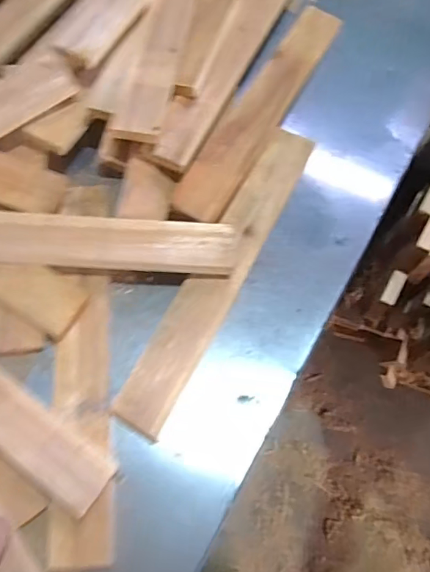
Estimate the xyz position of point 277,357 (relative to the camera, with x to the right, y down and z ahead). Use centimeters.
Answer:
(7.6, 9.3, 62.5)

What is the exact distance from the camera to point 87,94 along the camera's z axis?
681 millimetres

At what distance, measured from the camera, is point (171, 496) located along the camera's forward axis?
54.9 cm

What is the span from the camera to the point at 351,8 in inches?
35.71

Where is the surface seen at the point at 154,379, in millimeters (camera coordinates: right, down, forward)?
(-79, 118, 582)

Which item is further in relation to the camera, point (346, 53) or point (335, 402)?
point (335, 402)

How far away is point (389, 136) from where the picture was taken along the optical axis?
798 mm

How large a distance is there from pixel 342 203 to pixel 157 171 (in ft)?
0.893

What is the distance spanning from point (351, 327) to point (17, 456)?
838 mm

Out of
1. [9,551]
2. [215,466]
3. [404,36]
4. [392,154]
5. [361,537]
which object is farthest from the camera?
[361,537]

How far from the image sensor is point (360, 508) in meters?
1.267

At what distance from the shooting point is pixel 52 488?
490 millimetres

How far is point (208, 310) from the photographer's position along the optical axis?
627mm

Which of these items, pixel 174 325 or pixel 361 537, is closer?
pixel 174 325

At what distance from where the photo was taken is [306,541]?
1228mm

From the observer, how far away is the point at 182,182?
677mm

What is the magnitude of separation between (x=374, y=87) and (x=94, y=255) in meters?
0.557

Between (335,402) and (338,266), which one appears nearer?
(338,266)

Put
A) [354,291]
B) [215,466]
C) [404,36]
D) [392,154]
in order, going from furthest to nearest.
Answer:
[354,291], [404,36], [392,154], [215,466]

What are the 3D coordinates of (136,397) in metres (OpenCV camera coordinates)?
(-0.100, 0.138, 0.573)

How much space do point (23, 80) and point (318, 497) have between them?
3.873 feet

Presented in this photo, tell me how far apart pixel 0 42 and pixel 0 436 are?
2.057 ft

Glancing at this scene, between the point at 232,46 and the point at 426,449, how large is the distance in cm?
109.9
